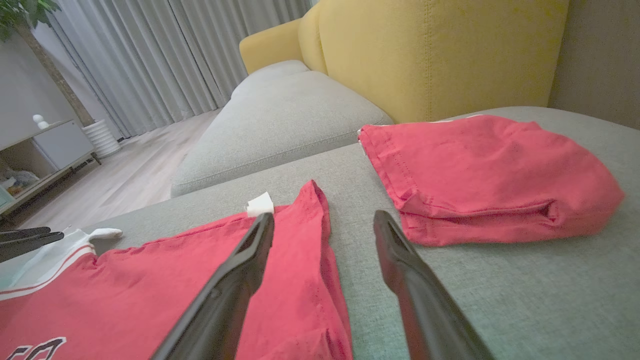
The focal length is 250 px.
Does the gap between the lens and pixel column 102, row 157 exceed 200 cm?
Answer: yes
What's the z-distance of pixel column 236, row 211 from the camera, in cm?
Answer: 27.9 cm, roughly.
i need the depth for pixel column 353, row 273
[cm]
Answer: 17.3 cm from the camera.
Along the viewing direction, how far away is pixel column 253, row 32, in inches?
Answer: It's 117.0 in away.
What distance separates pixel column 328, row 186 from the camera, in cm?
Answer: Around 27.4 cm.
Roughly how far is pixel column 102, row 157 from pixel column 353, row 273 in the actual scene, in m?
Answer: Approximately 3.513 m.
